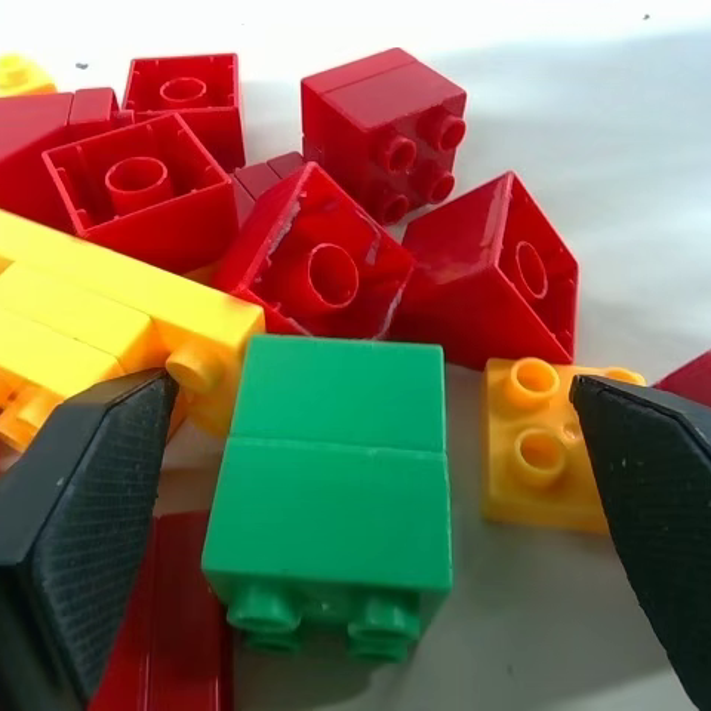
### How much jaw opening does the green block require, in m?
0.033

### How much distance separates the camera from the green block, in m?
0.081

